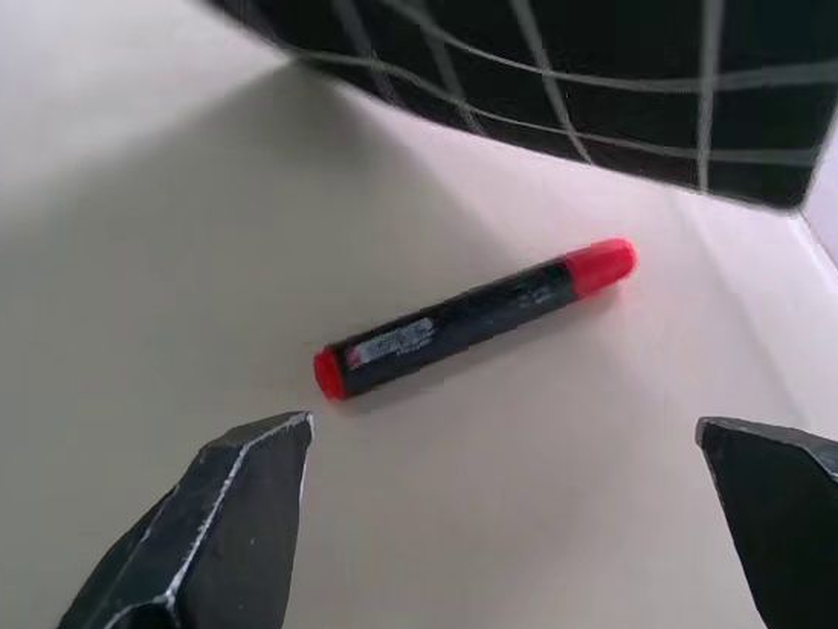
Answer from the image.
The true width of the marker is 1.6 cm.
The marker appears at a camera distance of 17.4 cm.
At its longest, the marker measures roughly 11.1 cm.
